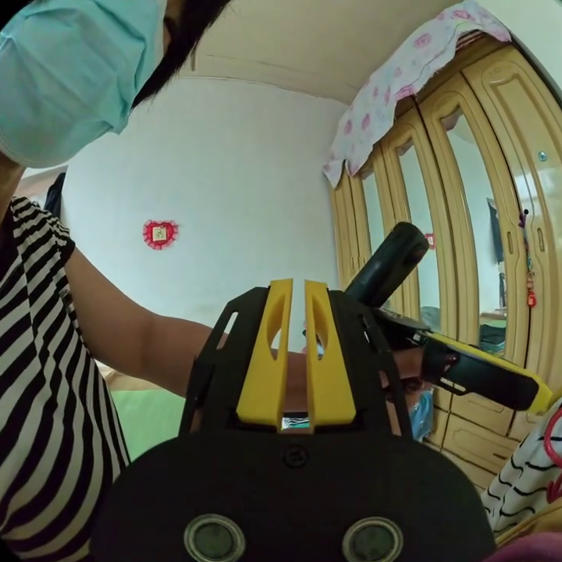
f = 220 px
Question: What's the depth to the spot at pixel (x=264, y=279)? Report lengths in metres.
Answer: approx. 2.31 metres

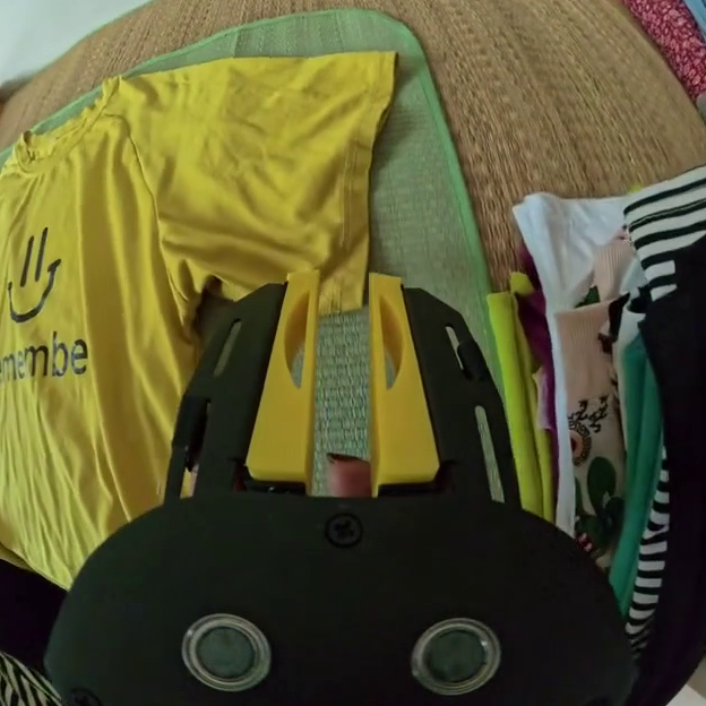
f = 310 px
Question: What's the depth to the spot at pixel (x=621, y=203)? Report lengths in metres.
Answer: approx. 0.20 metres

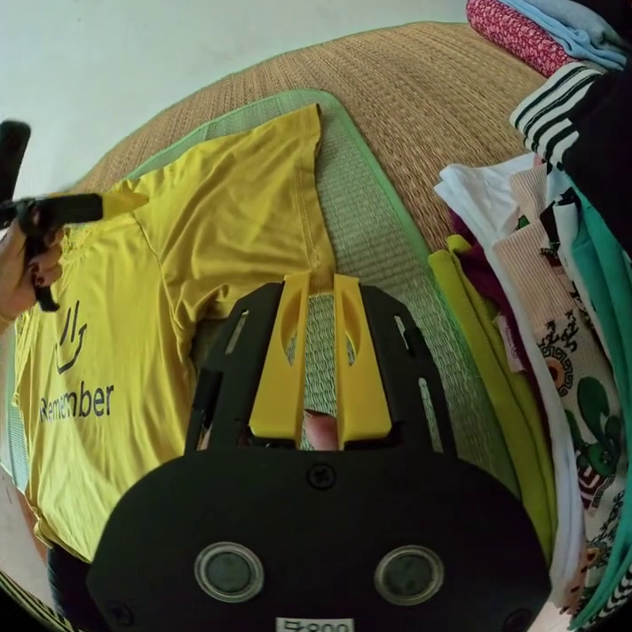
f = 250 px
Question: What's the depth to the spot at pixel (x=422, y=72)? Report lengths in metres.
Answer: approx. 0.28 metres

